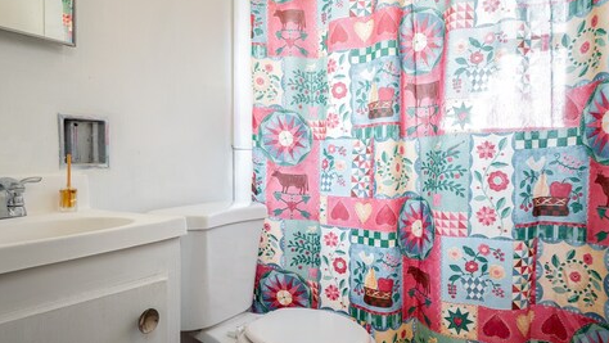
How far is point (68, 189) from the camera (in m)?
1.03
